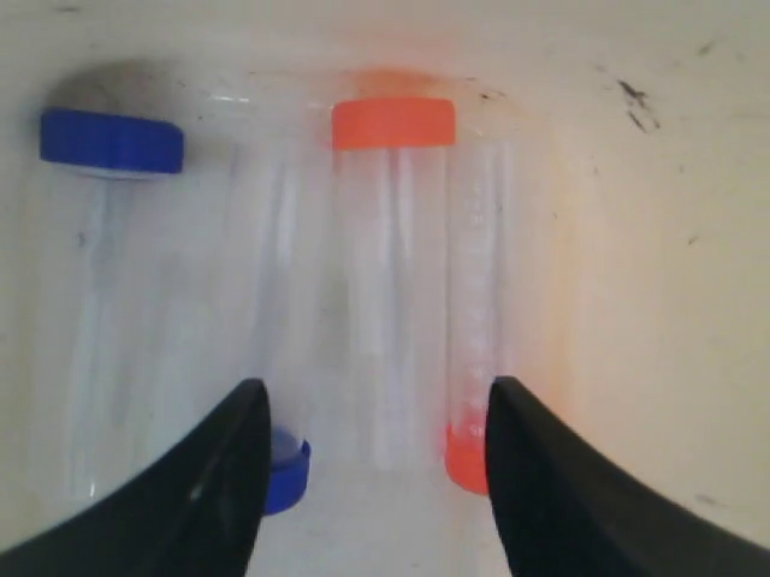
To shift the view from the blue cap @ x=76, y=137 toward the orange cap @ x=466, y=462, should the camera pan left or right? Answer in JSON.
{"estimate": "right"}

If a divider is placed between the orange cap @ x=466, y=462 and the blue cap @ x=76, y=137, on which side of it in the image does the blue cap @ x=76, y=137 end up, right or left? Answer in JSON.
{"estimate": "left"}

